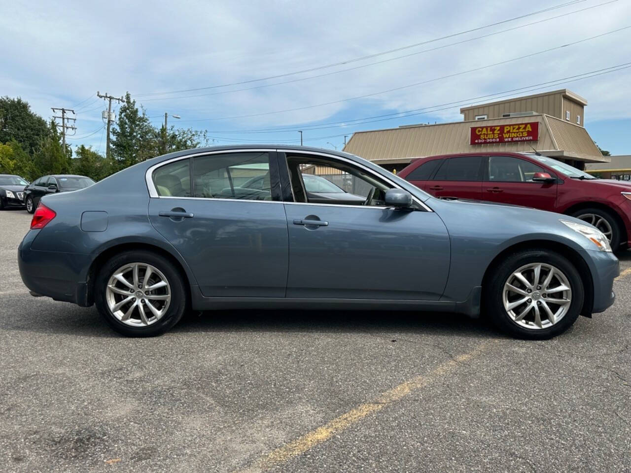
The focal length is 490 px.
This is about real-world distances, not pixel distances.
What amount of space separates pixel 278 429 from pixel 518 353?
6.66ft

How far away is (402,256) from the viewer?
12.7 ft

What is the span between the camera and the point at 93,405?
285 centimetres

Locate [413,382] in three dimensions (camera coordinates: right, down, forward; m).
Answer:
(0.63, 0.93, 3.16)

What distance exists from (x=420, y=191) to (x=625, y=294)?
9.96 feet

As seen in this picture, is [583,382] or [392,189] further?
[392,189]

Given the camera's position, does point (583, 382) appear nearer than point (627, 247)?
Yes

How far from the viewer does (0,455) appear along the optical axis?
2.34m

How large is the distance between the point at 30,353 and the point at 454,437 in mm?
3058

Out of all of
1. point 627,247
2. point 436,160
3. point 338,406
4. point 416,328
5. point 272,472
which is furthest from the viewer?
point 436,160

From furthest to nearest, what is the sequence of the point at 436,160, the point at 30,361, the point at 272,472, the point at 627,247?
the point at 436,160
the point at 627,247
the point at 30,361
the point at 272,472

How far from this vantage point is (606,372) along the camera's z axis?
3322 mm

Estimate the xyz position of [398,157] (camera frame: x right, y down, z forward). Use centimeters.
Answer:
(489, -462, 2906)

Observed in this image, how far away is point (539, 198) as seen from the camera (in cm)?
781

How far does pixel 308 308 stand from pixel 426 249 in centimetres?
106

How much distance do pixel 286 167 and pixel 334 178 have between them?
72cm

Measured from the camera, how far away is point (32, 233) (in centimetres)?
408

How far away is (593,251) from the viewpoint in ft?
12.9

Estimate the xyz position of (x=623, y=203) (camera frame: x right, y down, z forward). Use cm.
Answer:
(452, -49, 724)

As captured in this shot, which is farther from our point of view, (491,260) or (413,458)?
(491,260)

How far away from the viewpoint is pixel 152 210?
3.98m

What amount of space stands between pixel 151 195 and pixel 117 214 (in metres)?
0.30

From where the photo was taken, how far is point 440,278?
12.8 feet
